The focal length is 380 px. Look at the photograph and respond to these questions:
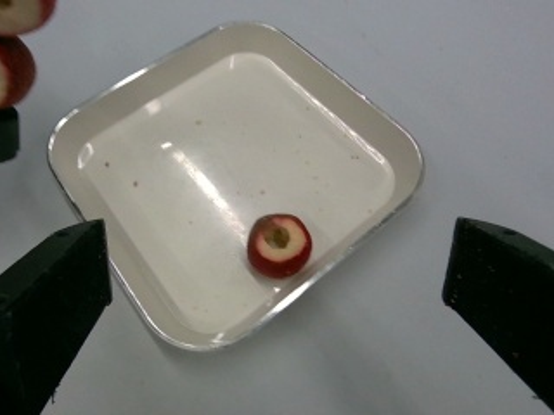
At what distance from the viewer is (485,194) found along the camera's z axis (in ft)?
0.652

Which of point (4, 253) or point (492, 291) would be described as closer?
point (492, 291)

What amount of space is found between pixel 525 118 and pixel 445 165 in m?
0.057

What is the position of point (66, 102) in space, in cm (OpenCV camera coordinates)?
(-13.0, -6.5, 22.0)

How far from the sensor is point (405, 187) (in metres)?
0.184

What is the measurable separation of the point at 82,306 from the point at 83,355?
0.103 metres

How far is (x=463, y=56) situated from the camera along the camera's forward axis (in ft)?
0.790

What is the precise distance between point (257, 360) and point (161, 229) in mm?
76

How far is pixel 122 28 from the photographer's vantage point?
25.0cm

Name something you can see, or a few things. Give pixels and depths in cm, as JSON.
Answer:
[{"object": "tray", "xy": [360, 104], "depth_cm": 20.2}]

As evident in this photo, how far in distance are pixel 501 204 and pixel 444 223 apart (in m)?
0.031

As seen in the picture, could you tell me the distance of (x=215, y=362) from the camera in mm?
159

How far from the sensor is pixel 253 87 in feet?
0.737

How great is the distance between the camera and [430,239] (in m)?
0.187

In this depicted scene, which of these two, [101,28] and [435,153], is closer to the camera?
[435,153]

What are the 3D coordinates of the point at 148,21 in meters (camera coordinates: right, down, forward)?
(-0.090, -0.130, 0.253)

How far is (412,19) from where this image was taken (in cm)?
25.5

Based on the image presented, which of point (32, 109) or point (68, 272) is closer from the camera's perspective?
point (68, 272)
